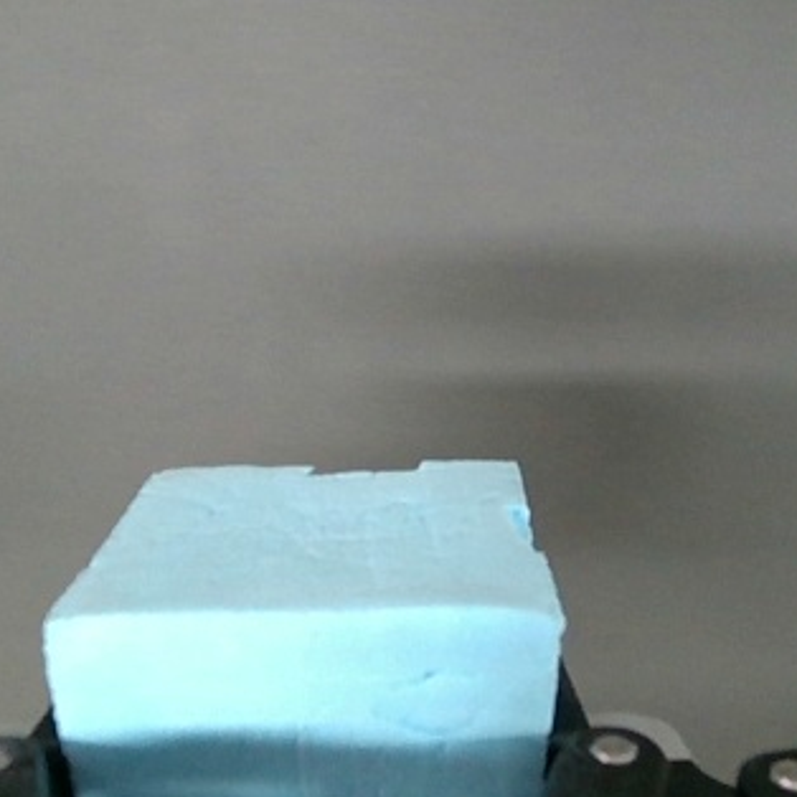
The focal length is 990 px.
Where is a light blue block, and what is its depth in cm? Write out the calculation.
Position in the image: (303, 663)
Edges: (54, 696), (552, 696)
Size in pixels = 552 − 54 = 498 px
Physical size ≈ 5.7 cm
Depth = focal length × physical size / size in pixels = 990 × 5.7 / 498 = 11.3 cm
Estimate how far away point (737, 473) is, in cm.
38.5
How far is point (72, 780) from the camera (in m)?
0.121
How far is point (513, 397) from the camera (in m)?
0.380
